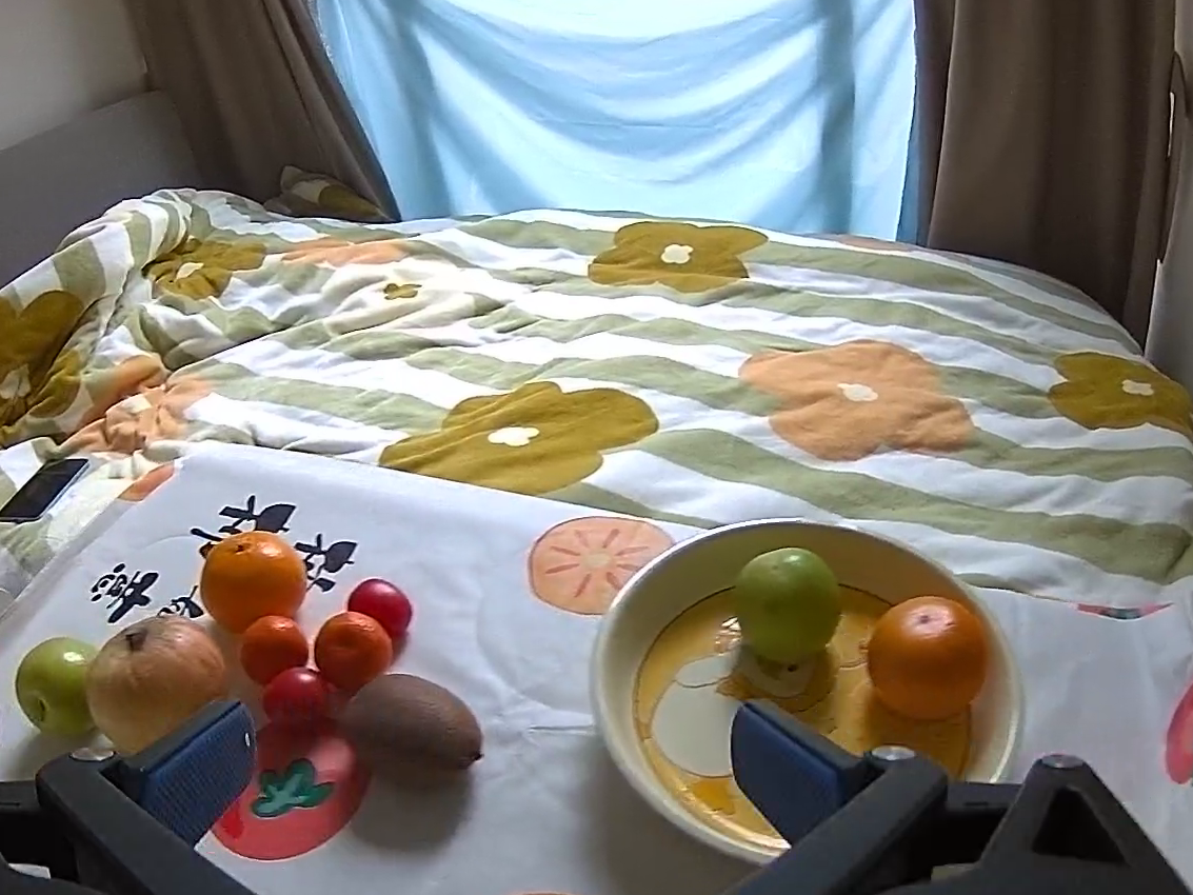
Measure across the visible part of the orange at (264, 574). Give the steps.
Actual size ≈ 6.1 cm
Endpoints: (200, 596), (304, 562)
Apparent size = √((304 − 200)² + (596 − 562)²) = 109 px
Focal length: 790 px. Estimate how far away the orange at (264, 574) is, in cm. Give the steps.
Distance from the camera = focal length × actual size ÷ apparent size = 790 × 6.1 ÷ 109 = 44.2 cm
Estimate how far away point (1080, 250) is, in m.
1.08
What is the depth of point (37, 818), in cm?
7.7
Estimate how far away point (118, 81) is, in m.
1.52
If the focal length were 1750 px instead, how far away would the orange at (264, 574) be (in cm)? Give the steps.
Distance from the camera = focal length × actual size ÷ apparent size = 1750 × 6.1 ÷ 109 = 97.9 cm
